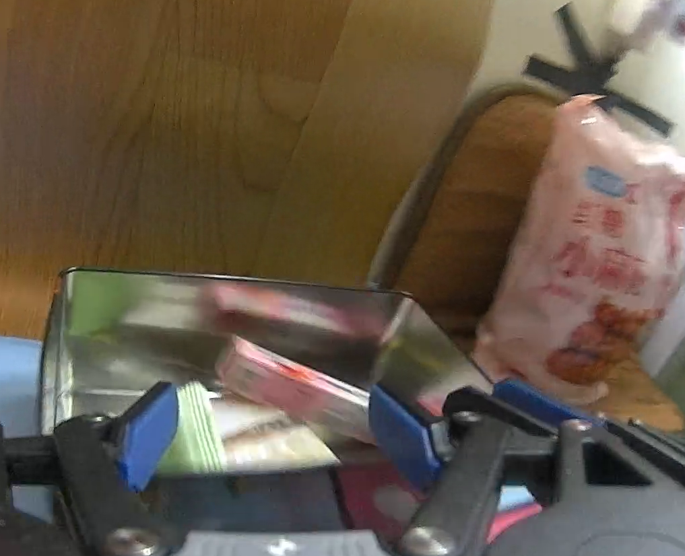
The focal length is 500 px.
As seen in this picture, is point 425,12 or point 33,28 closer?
point 33,28

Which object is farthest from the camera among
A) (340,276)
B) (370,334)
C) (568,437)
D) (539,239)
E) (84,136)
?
(340,276)

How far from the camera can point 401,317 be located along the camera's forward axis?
0.305 m

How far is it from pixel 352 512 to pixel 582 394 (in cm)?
28.0

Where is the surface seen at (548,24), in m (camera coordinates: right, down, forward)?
(0.160, -0.187, 0.320)

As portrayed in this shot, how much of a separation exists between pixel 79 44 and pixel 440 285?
308 mm

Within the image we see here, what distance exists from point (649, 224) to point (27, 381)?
17.07 inches

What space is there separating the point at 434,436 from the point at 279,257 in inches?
9.75

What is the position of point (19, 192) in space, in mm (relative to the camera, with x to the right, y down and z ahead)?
(-191, -52, 252)

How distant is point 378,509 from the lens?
0.642ft

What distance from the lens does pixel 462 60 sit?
0.275 m

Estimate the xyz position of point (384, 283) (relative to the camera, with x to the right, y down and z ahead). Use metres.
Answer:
(0.033, 0.004, 0.393)

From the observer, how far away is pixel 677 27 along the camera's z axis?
0.285 meters

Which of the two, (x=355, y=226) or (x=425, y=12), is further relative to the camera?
(x=355, y=226)

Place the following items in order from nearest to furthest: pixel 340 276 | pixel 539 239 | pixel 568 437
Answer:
pixel 568 437
pixel 539 239
pixel 340 276

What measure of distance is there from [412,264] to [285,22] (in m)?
0.207

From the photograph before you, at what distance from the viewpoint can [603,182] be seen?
300 mm

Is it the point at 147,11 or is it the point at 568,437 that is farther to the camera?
the point at 147,11

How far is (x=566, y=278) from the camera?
0.324 m

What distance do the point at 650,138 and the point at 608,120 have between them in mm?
172

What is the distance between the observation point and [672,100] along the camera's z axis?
1.341ft

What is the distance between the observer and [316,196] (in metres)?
0.320

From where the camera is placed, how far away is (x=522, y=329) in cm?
34.9
